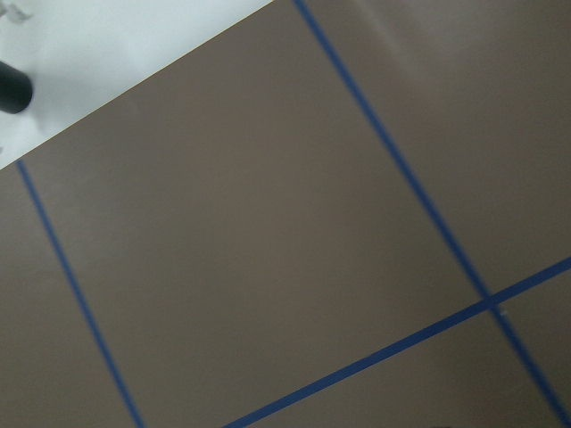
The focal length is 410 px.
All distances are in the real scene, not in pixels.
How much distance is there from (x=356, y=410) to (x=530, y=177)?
297mm

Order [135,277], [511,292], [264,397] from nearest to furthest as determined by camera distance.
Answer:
[511,292] < [264,397] < [135,277]

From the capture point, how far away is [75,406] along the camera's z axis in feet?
1.614

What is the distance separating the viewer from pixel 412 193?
0.433m

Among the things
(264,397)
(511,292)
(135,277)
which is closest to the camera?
(511,292)

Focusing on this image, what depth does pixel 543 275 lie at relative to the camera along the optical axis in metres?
0.404

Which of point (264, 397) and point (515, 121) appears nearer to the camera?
point (515, 121)

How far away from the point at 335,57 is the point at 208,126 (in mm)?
162

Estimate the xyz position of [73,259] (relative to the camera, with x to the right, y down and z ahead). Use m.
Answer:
(-0.256, 0.052, 0.499)

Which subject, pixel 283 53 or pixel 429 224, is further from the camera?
pixel 283 53

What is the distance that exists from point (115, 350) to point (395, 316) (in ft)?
1.058

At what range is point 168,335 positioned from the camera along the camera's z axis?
18.66 inches

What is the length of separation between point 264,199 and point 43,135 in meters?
0.301

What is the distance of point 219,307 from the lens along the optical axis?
1.525ft

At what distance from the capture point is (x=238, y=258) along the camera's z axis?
18.24 inches

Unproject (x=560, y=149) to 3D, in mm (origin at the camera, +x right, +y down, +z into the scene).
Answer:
(273, -66, 409)

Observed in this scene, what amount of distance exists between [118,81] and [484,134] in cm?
42.1

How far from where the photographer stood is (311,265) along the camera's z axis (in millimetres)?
449

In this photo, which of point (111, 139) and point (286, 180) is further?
point (111, 139)

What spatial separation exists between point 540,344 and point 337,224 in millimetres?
231

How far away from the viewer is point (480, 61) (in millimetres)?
427

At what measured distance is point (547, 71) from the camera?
1.361 ft

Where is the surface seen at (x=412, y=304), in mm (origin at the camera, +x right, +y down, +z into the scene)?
(132, 92, 429)
